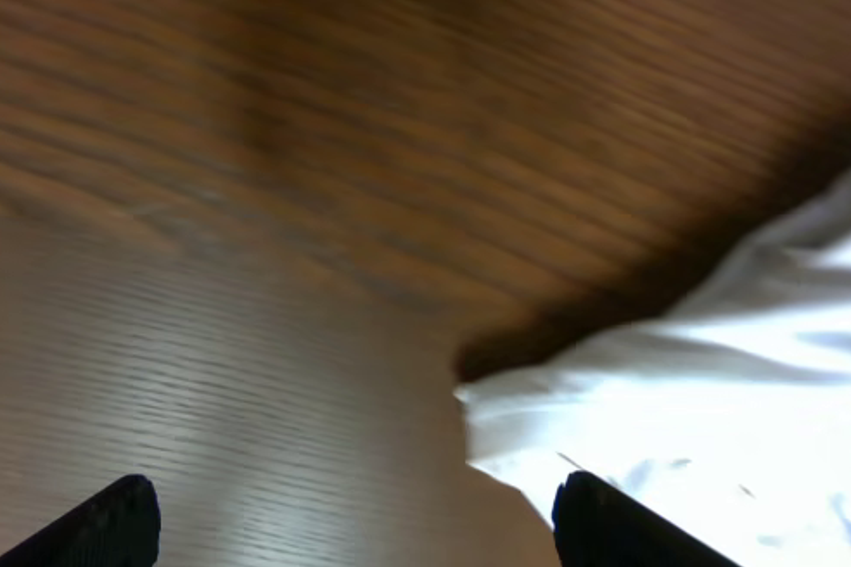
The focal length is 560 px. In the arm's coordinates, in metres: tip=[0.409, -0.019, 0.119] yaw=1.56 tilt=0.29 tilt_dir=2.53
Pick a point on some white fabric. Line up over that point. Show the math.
White fabric: at (725, 405)
Going straight down, the gripper lands at: (302, 320)
Error right in the picture ≈ 0.149 m
Error up in the picture ≈ -0.024 m
Picture right, in the arm's axes = (cos(yaw), sin(yaw)) = (cos(1.56), sin(1.56)) = (0.011, 1.000)
Picture up, in the arm's axes = (-sin(yaw), cos(yaw)) = (-1.000, 0.011)
Move = error right · picture right + error up · picture up = 0.149 · (0.011, 1.000) + (-0.024) · (-1.000, 0.011) = (0.026, 0.149) m
Target = tip + move = (0.409, -0.019) + (0.026, 0.149) = (0.435, 0.130) m
Distance to move = √(0.026² + 0.149²) = 0.151 m
Lined up already (within 0.02 m)? 0.151 ≥ 0.02, so no
